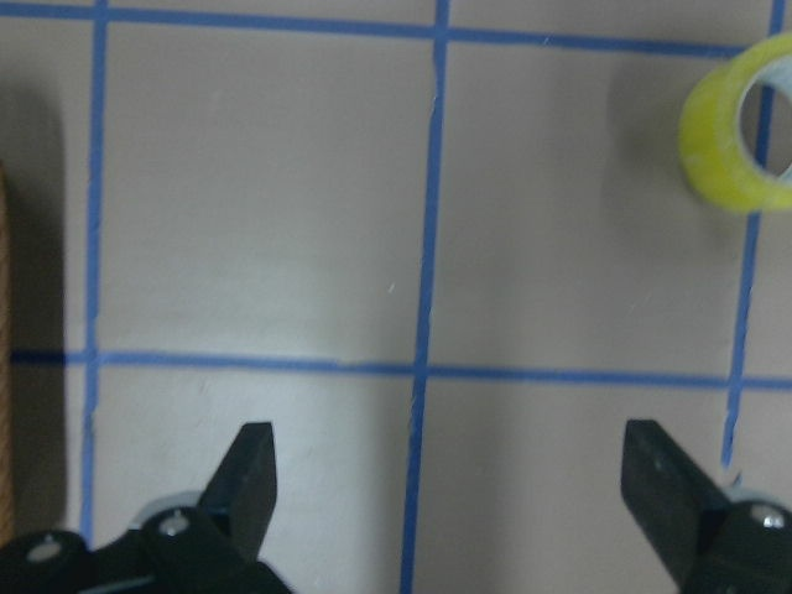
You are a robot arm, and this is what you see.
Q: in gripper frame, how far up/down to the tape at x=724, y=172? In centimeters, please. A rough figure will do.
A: 7 up
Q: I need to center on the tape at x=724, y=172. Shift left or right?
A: right
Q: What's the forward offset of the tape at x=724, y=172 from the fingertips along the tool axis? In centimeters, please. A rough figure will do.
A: 24
